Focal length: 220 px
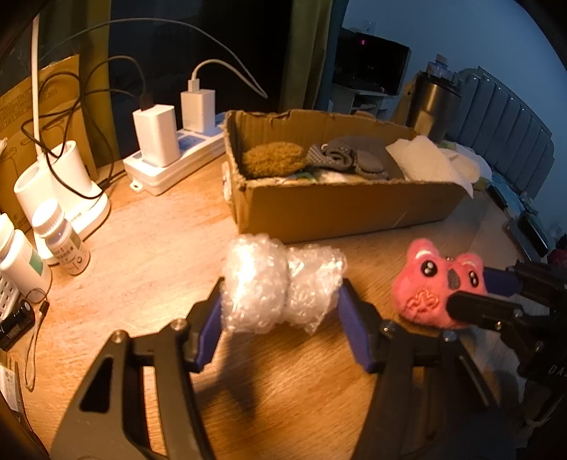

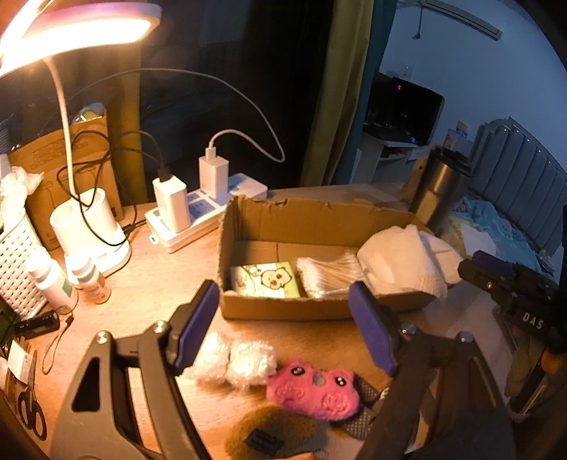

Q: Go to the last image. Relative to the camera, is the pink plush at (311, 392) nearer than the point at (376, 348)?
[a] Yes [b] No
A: [b]
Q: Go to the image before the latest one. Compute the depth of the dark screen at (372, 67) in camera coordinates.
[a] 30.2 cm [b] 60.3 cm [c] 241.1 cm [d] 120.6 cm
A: [d]
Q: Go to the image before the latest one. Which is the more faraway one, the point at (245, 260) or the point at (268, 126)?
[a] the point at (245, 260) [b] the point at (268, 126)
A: [b]
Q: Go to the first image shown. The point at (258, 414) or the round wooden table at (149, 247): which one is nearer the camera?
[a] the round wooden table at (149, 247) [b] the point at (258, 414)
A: [b]
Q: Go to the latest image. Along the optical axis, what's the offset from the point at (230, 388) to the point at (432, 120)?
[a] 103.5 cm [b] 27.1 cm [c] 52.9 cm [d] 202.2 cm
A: [a]
